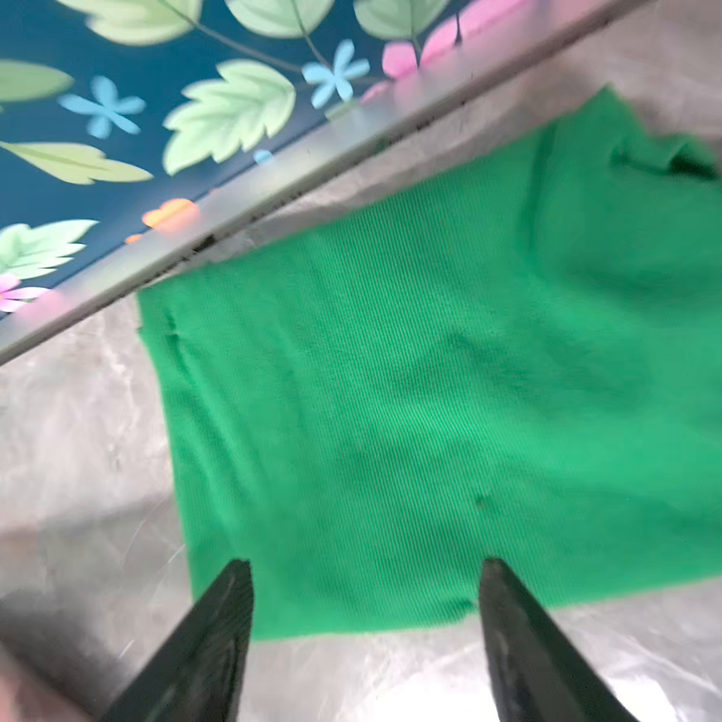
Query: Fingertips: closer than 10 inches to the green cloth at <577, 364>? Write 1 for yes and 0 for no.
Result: 1
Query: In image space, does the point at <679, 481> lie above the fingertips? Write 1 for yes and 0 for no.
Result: 1
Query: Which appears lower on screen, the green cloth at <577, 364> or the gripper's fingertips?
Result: the gripper's fingertips
